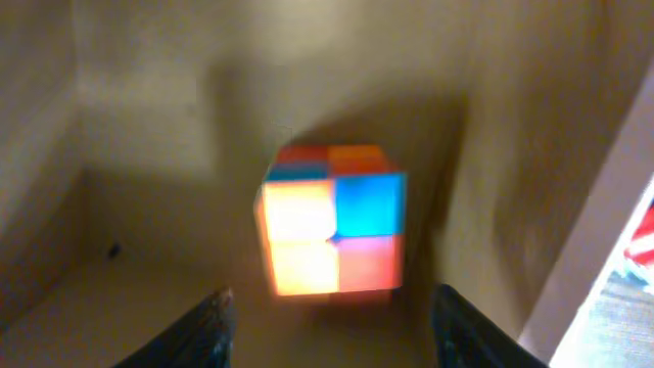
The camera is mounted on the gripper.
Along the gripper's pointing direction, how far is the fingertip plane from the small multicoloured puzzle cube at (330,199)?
1.3in.
